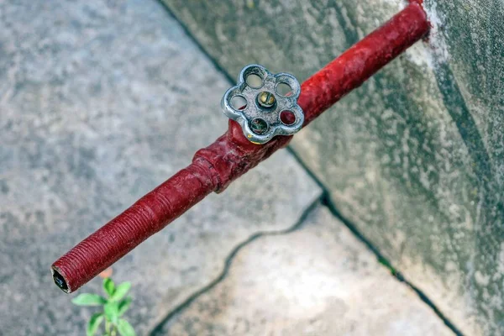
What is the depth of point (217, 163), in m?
0.902
